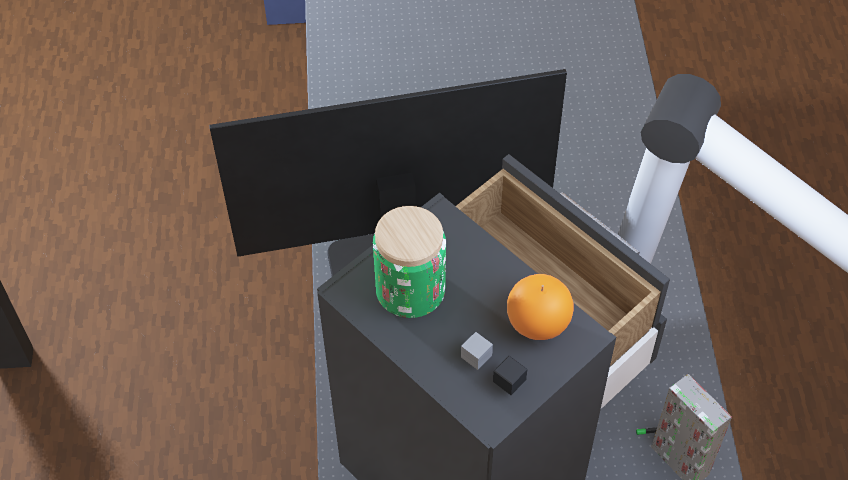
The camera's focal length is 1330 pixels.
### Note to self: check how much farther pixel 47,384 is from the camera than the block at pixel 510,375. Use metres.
1.49 m

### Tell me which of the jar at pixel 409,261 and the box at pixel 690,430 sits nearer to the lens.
the jar

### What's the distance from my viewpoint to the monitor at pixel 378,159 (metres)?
1.97 m

